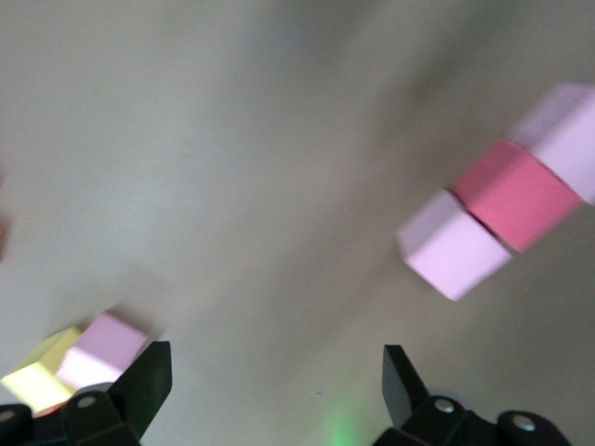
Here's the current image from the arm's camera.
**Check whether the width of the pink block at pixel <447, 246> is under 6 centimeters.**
No

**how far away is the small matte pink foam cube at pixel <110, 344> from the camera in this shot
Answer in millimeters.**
Approximately 415 millimeters

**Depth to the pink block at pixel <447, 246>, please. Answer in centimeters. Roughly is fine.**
Approximately 30 centimeters

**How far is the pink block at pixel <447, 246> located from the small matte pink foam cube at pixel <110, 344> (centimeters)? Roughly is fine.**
Approximately 38 centimeters

